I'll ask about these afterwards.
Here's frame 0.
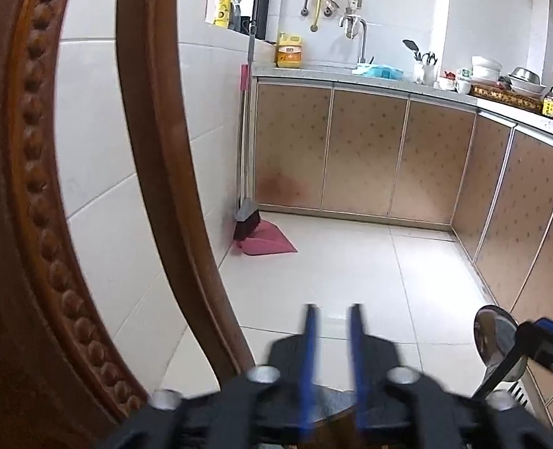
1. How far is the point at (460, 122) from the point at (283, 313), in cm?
124.2 cm.
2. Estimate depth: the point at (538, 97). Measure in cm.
105.5 cm.
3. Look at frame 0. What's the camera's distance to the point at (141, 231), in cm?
70.3 cm.
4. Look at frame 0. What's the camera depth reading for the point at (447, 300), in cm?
114.8 cm.
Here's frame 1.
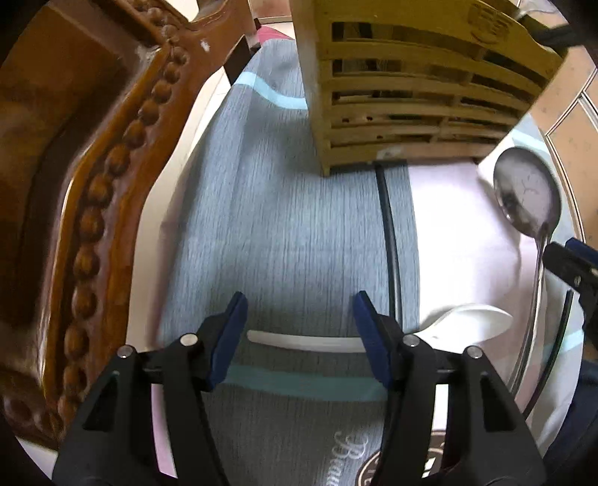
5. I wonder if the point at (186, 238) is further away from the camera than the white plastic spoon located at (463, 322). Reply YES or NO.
YES.
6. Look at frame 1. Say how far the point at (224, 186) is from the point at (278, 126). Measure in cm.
6.8 cm.
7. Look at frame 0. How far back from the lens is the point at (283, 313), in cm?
111.5 cm.
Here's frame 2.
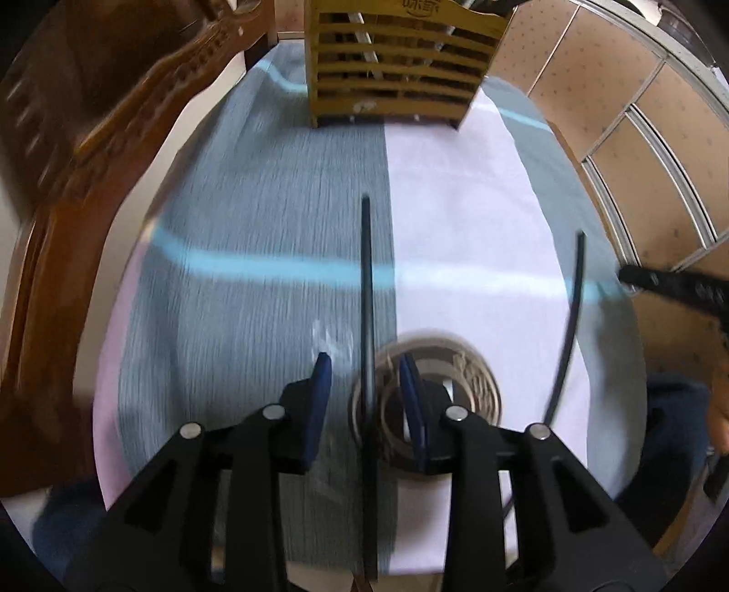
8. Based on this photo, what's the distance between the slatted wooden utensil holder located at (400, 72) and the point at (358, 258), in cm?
14.6 cm.
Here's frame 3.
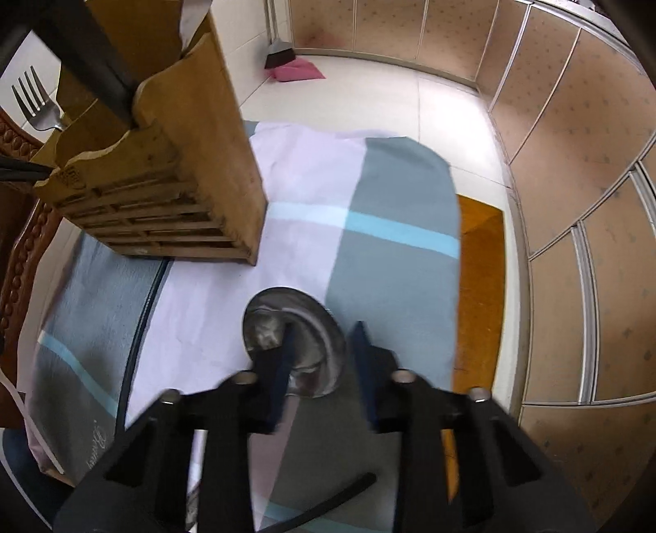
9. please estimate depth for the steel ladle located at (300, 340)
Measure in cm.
11.7 cm.
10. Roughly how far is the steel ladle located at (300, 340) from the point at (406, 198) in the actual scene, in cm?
12.7 cm.
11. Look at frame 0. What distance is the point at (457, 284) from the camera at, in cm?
123.2 cm.
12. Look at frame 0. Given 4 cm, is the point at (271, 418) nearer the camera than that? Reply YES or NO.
NO.
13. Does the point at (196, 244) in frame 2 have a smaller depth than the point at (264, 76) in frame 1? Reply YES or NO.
YES.
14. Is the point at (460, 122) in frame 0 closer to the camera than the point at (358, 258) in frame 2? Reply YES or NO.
NO.
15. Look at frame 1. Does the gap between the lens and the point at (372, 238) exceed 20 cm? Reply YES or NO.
NO.
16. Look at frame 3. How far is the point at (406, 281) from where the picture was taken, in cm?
15.3 cm.
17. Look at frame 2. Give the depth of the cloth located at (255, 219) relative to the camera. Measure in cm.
16.4 cm.
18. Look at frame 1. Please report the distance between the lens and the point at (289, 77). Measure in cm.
18.9 cm.
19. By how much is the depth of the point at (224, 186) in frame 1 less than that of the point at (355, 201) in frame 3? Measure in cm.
2.4 cm.
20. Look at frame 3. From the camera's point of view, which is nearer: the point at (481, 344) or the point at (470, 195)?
The point at (481, 344).
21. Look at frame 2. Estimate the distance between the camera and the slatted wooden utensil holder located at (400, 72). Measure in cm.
16.2 cm.
